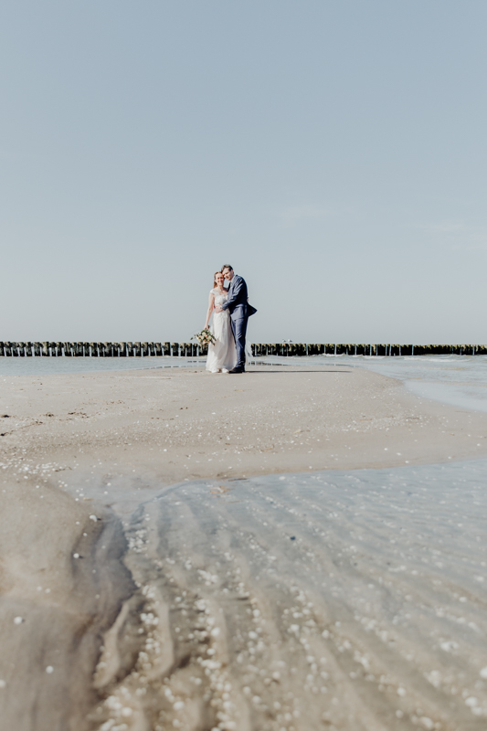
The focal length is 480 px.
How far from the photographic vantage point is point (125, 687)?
1.30m

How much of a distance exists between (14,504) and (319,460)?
2.23 meters

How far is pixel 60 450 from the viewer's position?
398 centimetres

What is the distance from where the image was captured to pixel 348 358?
31.3 metres

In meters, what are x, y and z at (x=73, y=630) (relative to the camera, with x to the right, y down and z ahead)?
(-0.54, 0.85, 1.54)

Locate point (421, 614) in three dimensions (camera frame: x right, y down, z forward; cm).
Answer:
(61, 85, 165)

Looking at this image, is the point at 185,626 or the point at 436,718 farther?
the point at 185,626

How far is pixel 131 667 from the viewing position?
4.53ft

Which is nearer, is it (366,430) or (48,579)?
(48,579)

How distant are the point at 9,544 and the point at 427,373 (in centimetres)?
1430

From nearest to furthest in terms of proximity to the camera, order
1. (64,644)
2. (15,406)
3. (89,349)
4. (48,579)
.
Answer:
(64,644), (48,579), (15,406), (89,349)

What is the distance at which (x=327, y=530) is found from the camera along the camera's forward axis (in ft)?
7.79

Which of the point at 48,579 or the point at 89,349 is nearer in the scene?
the point at 48,579

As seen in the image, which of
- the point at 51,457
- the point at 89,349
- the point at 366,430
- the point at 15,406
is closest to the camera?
the point at 51,457

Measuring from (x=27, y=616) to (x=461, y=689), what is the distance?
4.39 feet

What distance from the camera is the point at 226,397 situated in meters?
7.39

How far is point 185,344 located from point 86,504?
121 ft

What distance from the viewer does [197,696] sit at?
1268 mm

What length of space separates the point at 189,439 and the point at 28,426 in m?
1.72

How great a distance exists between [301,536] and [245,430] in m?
2.62

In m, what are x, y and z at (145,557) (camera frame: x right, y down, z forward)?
(-0.42, 0.83, 2.09)

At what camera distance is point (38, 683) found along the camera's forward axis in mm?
1305

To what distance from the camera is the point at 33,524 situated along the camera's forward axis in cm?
239
